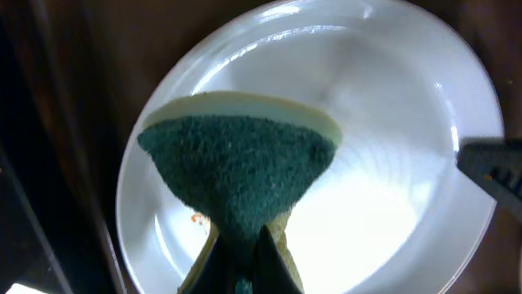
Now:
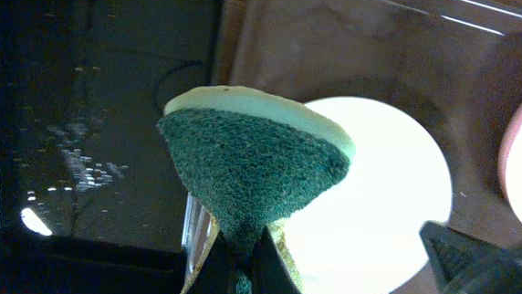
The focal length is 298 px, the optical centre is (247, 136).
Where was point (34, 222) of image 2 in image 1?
out of view
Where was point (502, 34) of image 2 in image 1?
out of view
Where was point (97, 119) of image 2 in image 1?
out of view
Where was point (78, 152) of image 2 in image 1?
out of view
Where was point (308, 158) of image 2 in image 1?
moved
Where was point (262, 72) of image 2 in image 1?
[109, 10]
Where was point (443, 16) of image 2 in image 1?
out of view
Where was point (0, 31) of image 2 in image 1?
out of view
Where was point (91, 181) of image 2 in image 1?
out of view
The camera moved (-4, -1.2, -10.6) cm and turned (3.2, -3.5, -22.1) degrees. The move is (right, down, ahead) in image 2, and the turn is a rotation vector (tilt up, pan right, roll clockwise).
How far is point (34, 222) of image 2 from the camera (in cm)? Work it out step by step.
Match in image 1: out of view, so can't triangulate
Depth by eye ≈ 26.3 cm
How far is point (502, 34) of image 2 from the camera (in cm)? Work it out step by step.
Match in image 1: out of view, so can't triangulate
Depth by eye ≈ 23.3 cm
